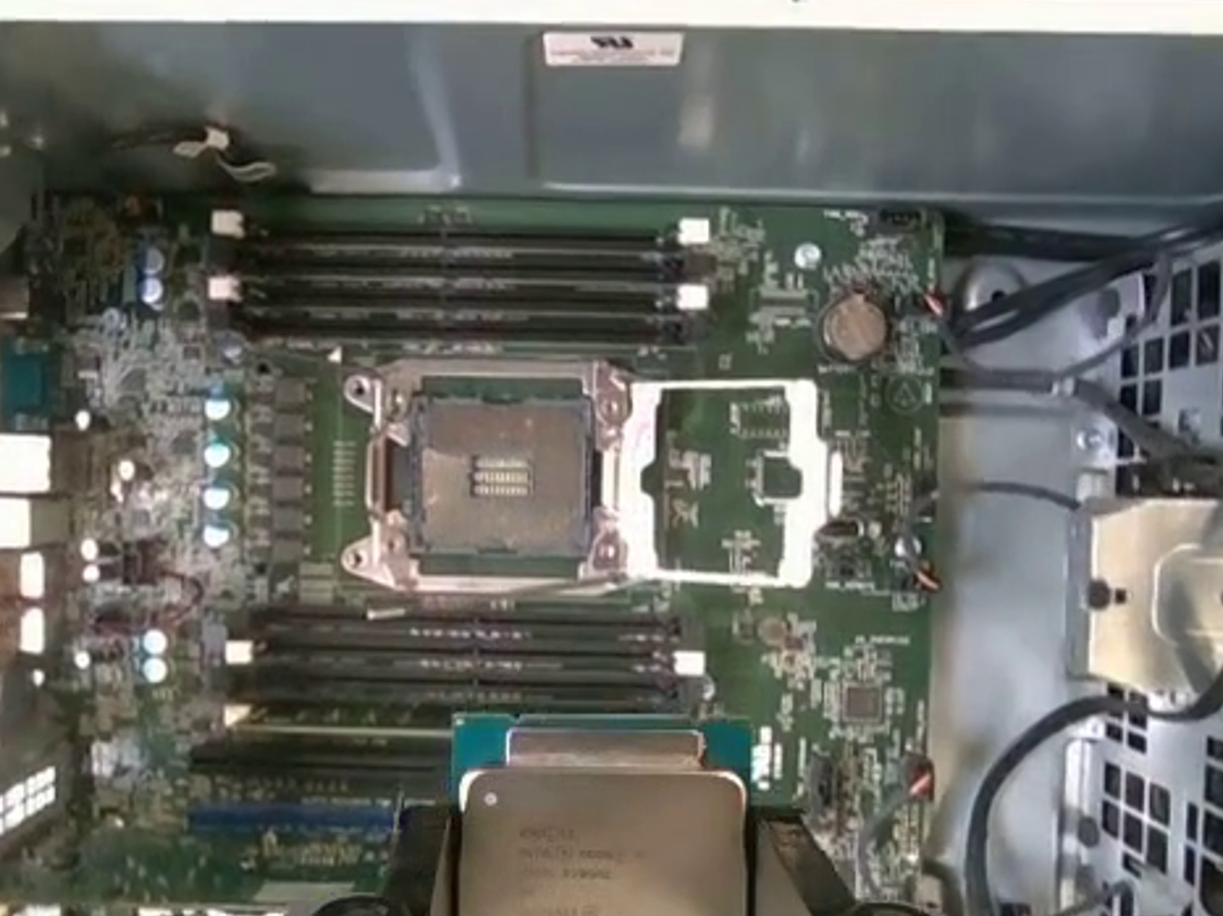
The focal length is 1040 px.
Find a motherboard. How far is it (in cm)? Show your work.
Position in the image: (410, 463)
Edges: (74, 549), (922, 549)
Size in pixels = 922 - 74 = 848 px
Physical size ≈ 27.7 cm
Distance from the camera = focal length * physical size / size in pixels = 1040 * 27.7 / 848 = 34.0 cm
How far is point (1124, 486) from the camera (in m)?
0.342
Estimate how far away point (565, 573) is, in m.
0.342
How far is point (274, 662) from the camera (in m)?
0.336
